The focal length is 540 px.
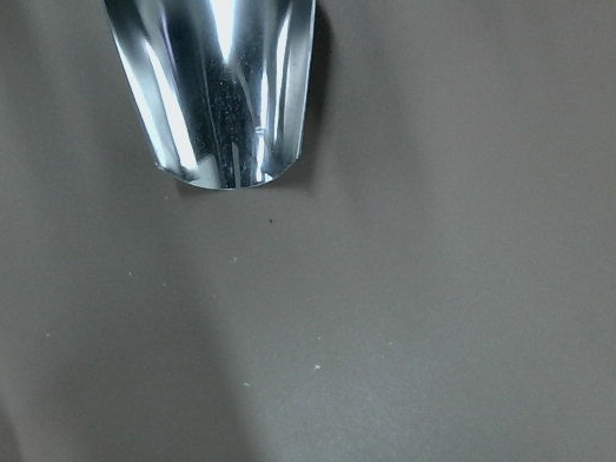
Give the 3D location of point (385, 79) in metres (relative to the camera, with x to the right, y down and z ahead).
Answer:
(0.040, -0.078, 0.280)

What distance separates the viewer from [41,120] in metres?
0.28

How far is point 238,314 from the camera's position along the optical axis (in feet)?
0.94

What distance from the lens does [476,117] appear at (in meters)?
0.28

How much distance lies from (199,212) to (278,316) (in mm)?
68

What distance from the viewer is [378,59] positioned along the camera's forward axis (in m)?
0.28

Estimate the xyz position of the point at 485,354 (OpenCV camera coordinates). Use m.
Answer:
(0.092, 0.064, 0.289)

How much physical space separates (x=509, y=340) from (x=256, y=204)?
0.490 ft

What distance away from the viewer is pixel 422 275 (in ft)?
0.94

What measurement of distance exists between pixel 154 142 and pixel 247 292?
0.09 meters

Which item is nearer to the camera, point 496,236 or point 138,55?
point 138,55

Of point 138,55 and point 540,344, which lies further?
point 540,344

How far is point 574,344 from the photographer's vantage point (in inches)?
11.42

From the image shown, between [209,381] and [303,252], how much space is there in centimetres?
8.4

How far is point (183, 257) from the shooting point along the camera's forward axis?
0.28m

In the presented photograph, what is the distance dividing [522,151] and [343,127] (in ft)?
0.30

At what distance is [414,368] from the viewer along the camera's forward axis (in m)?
0.29

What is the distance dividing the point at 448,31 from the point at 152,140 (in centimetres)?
15.9

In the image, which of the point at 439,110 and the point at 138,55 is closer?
the point at 138,55

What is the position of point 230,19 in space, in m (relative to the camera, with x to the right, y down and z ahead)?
(-0.036, -0.098, 0.250)

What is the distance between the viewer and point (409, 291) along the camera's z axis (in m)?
0.29
